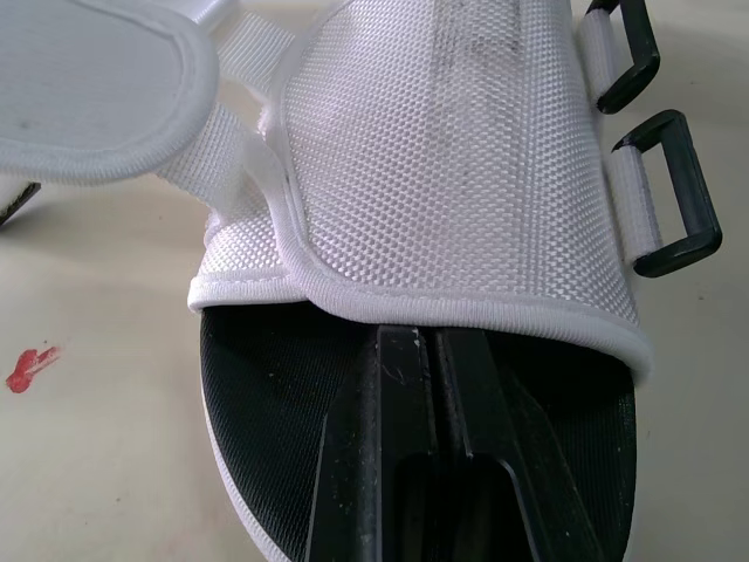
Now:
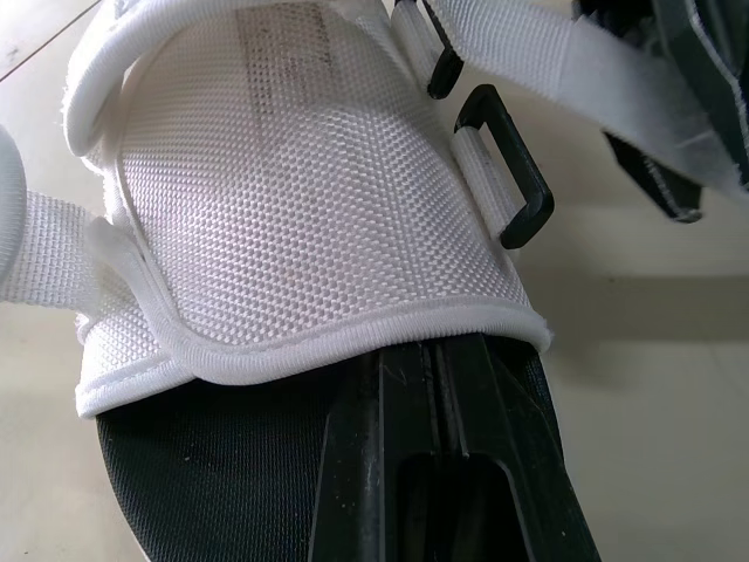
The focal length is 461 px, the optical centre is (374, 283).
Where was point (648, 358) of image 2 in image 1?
out of view
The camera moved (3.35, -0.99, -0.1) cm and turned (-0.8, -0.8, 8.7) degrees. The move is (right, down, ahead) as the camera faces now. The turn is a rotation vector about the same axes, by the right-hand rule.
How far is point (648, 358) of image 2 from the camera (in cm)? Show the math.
Same point in image 1: out of view, so can't triangulate
Depth ≈ 11.9 cm
